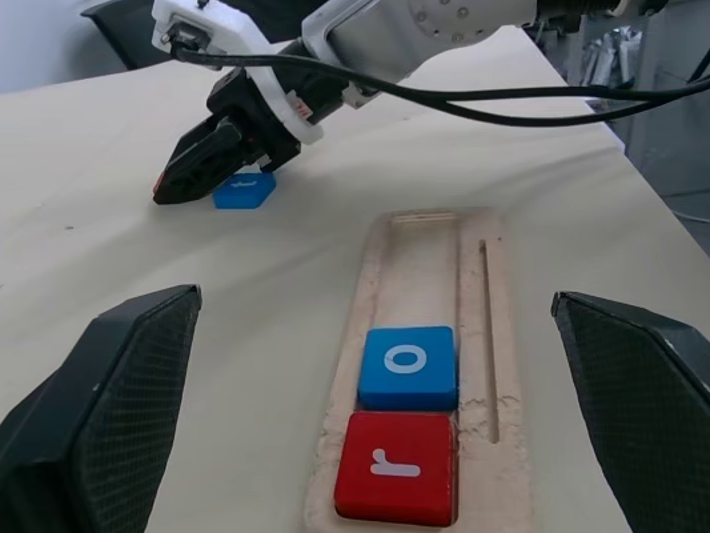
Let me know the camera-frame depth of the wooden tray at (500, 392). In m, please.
0.159 metres, roughly.

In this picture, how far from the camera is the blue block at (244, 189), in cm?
Approximately 30.9 centimetres.

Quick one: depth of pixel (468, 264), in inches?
Roughly 8.6 inches from the viewpoint.

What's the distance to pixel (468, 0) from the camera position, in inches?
That's 9.9 inches.

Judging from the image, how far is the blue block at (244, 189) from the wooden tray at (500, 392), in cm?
Roughly 20.3 centimetres.

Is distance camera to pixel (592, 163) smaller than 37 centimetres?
yes

